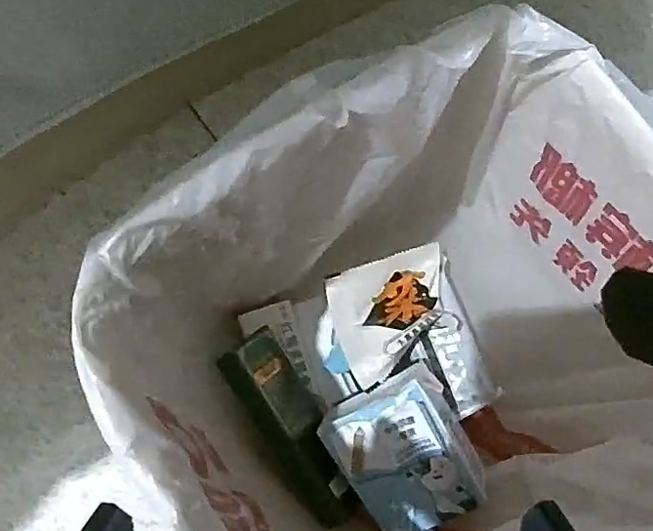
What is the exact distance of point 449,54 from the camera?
20.6 cm

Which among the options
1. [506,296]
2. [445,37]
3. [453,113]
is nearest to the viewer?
[445,37]

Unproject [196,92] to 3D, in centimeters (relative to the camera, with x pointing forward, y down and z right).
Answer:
(42.0, -12.8, -9.4)

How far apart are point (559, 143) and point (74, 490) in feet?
1.188

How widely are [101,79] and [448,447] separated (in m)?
0.251

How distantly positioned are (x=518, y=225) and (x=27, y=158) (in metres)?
0.292

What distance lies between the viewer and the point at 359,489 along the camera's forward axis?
1.045 feet

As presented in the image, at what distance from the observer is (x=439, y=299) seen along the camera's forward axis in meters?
0.358

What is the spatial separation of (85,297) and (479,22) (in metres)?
0.167

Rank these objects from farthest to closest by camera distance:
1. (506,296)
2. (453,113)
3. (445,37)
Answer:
(506,296) → (453,113) → (445,37)

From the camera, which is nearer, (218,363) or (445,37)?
(445,37)

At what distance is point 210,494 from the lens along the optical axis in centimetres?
18.8

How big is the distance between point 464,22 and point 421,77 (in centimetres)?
2.9

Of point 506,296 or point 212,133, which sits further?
point 212,133

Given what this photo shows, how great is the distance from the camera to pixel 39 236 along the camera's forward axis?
397 millimetres

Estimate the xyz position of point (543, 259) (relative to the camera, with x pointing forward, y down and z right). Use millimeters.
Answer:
(314, -6, 118)

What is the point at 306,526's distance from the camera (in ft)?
0.980

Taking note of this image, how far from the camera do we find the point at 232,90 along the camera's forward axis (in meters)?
0.439

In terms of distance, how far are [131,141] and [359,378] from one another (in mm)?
237

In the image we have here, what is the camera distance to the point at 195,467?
194 mm

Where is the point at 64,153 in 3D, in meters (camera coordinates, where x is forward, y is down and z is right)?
(0.364, -0.078, -0.170)

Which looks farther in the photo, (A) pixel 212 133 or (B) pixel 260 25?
(A) pixel 212 133

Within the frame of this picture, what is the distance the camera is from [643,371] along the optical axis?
0.888 feet
